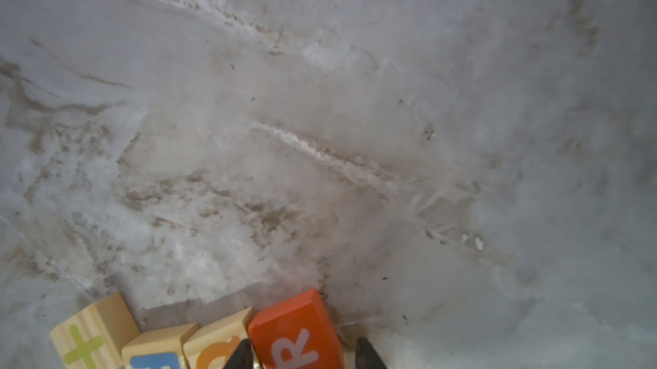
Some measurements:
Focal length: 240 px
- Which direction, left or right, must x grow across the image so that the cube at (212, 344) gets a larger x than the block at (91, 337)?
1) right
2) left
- 1)
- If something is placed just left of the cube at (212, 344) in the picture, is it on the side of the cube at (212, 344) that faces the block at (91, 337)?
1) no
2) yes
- 2)
